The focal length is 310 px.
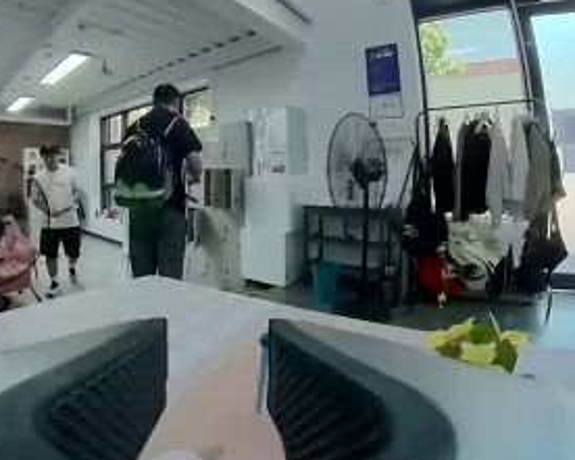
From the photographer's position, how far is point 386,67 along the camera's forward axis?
2.55m

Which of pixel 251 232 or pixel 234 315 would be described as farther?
pixel 251 232

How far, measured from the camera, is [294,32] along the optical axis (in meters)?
2.63

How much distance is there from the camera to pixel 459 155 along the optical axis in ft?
7.25

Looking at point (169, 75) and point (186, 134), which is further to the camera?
point (169, 75)

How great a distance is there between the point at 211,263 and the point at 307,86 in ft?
7.01

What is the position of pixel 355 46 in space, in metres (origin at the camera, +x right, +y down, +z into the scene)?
(0.699, -1.674, 2.628)

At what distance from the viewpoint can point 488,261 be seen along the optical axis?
2.35 metres

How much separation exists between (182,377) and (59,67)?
3555 millimetres

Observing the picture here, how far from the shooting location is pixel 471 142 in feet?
7.10

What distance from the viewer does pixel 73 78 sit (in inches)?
138.26

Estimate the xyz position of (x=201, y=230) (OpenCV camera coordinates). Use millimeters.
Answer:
(-947, 16, 3376)

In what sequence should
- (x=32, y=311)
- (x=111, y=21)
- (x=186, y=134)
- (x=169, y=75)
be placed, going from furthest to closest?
(x=169, y=75), (x=111, y=21), (x=186, y=134), (x=32, y=311)

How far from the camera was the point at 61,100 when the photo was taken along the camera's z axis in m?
4.52

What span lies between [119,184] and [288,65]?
232.3cm

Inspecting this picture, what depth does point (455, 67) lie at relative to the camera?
247.6cm

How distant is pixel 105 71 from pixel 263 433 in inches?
152.80

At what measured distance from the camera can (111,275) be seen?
144.50 inches

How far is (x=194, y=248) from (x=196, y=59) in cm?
243.1

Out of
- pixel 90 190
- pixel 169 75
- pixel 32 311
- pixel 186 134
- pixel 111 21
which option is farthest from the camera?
pixel 90 190

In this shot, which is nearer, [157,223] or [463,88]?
[157,223]

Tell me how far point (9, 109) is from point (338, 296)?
5.73 meters

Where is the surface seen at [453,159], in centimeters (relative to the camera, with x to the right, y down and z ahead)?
(130.6, -50.4, 233.5)
